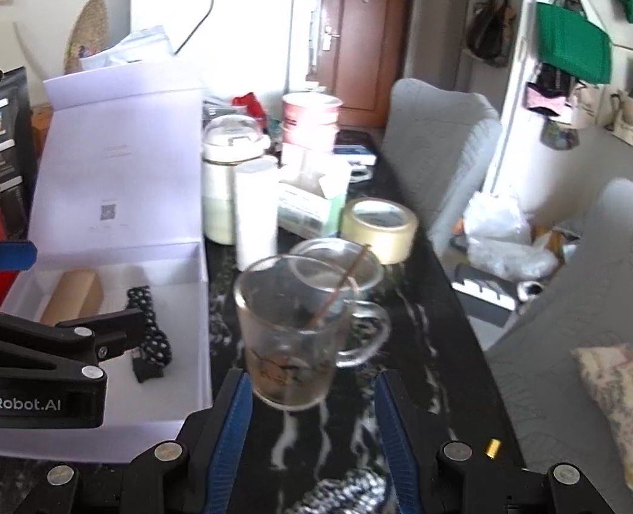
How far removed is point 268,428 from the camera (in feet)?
0.93

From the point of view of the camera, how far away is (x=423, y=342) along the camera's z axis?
37.9 cm

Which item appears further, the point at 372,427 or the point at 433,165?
the point at 433,165

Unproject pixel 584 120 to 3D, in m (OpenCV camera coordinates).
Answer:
(1.435, -0.763, 1.546)

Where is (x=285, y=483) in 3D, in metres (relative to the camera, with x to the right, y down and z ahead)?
(-0.023, 0.169, 0.243)

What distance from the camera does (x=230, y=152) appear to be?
417mm

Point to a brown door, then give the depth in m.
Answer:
(366,28), 3.268 m

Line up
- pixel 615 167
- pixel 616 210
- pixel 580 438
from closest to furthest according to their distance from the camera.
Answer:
pixel 580 438
pixel 616 210
pixel 615 167

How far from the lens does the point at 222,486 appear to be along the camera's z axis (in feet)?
0.24

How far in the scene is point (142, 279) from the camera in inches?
15.75

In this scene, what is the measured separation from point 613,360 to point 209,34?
42.38 inches

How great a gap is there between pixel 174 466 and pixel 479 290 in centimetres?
156.5

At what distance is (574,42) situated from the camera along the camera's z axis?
1.21m

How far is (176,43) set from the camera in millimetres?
849

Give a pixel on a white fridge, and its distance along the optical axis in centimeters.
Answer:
[223, 28], 84.6 centimeters

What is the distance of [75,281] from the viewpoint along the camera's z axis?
1.136 ft

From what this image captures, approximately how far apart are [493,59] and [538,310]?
184.8 cm

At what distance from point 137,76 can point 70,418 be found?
458 millimetres

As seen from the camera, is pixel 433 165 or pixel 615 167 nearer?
pixel 433 165
